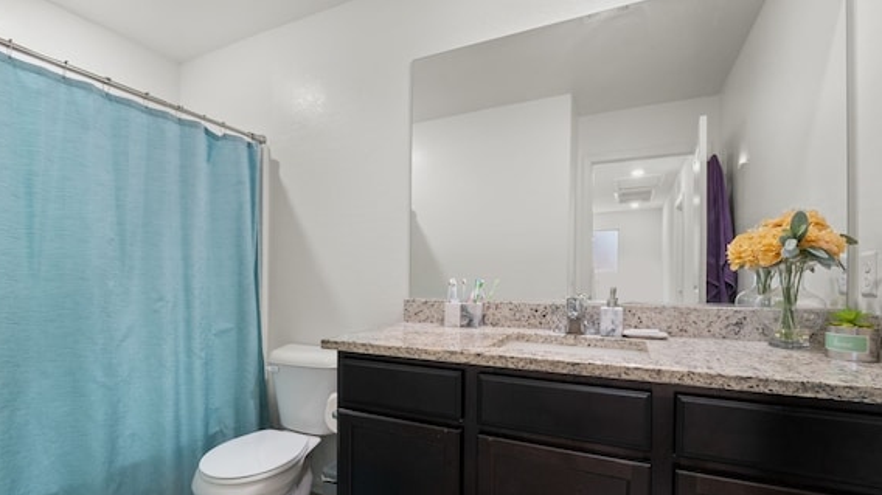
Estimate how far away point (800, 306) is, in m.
1.119
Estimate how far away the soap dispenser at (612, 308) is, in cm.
135.8
